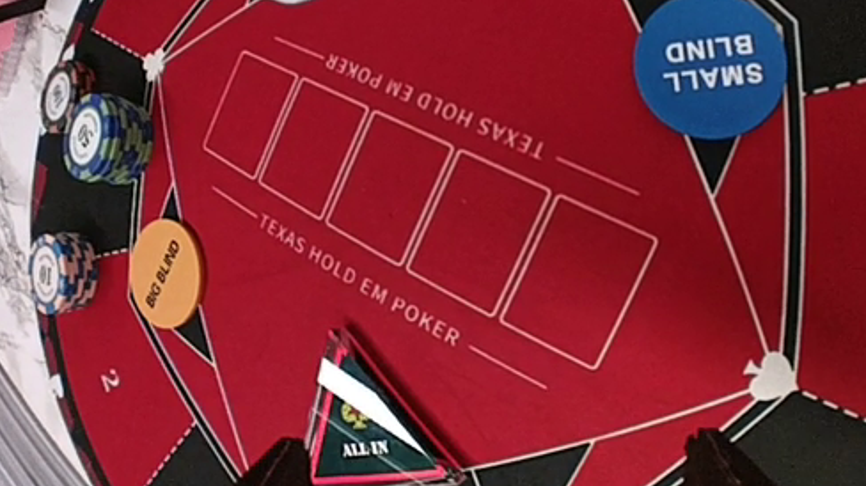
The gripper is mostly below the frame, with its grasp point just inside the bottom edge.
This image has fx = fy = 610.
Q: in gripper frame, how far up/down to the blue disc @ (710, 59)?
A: For the arm to point straight at the blue disc @ (710, 59), its up/down shift in the tool frame is 37 mm up.
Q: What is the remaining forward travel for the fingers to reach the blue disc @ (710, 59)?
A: Still 114 mm.
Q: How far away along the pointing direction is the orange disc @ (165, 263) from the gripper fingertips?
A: Still 136 mm.
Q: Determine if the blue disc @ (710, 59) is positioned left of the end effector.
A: No.
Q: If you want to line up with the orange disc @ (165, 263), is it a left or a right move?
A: Left, that's it.
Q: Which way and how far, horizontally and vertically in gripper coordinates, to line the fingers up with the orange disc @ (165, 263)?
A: The gripper should go 144 mm left and 58 mm down.
